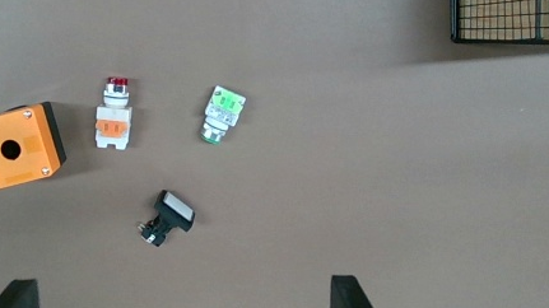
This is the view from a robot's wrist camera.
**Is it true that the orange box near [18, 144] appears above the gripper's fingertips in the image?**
yes

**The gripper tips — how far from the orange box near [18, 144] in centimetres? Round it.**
42

